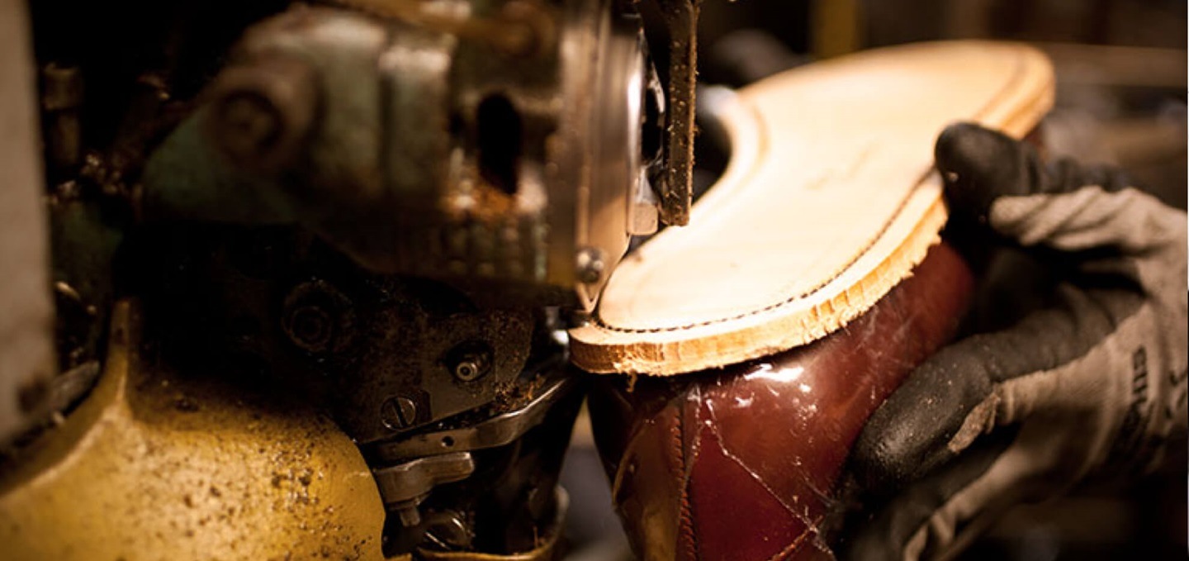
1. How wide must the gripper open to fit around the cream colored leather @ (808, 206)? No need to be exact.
9 cm
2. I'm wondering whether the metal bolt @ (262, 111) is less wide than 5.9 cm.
Yes
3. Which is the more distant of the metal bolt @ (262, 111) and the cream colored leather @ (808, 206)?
The cream colored leather
